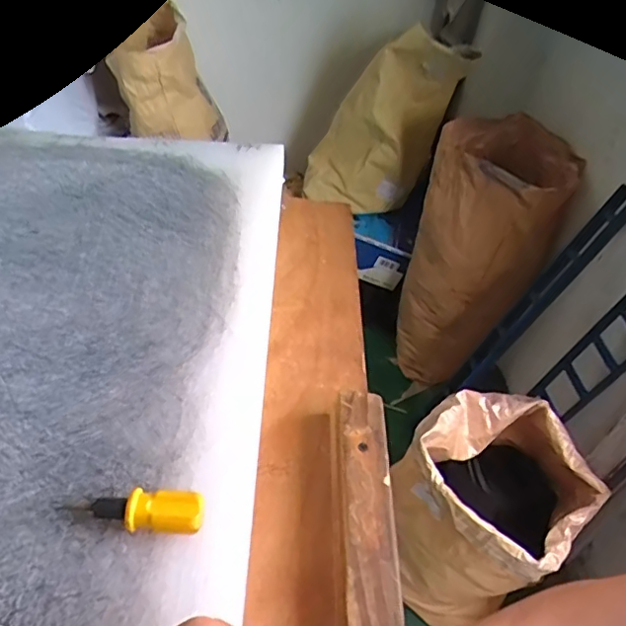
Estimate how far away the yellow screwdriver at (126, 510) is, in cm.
35.7
